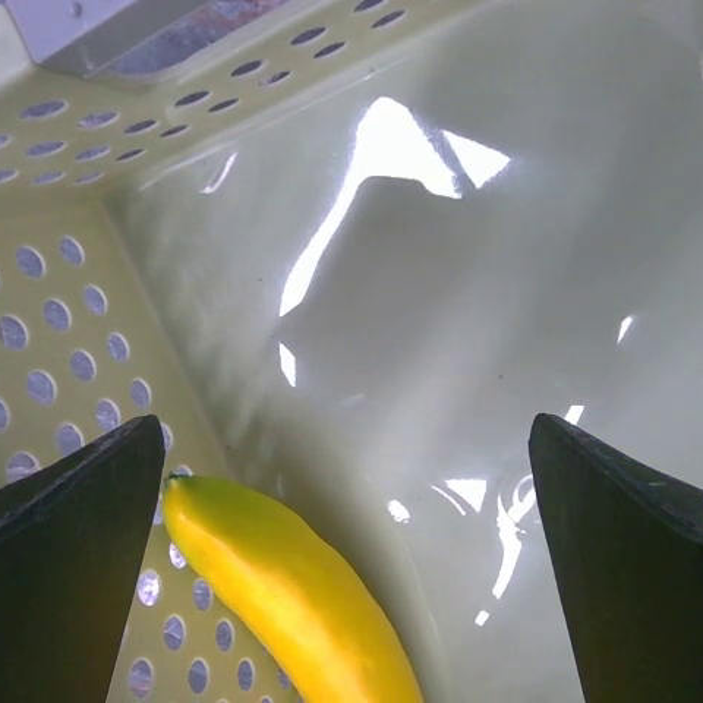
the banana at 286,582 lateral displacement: 0.017 metres to the left.
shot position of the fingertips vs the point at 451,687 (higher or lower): Higher.
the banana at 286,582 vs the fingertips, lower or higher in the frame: Lower.
